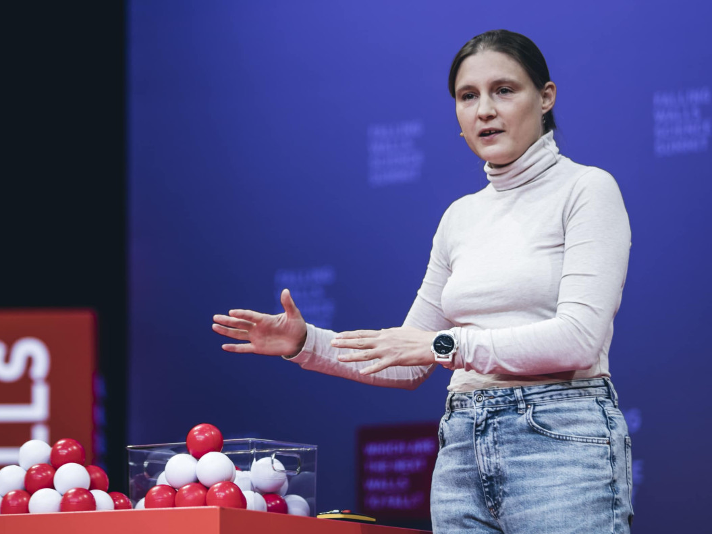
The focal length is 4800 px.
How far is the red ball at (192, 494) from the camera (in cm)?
853.3
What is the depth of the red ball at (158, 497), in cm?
856.6
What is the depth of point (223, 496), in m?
8.524
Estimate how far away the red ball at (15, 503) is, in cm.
860.0
